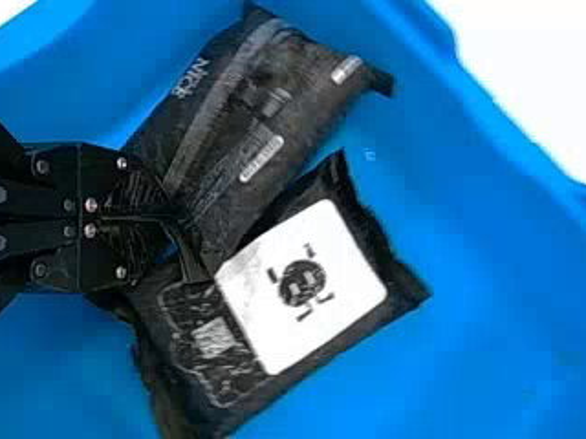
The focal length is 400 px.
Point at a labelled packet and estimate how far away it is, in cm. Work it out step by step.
Location: (312, 288)
Edges: (146, 381), (381, 229)
Size in pixels = sqrt((381 - 146)**2 + (381 - 229)**2) = 280 px
Actual size ~ 13.6 cm
Distance = focal length * actual size / size in pixels = 400 * 13.6 / 280 = 19.4 cm
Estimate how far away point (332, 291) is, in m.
0.196
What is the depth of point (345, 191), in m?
0.203
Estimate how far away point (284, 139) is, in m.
0.183
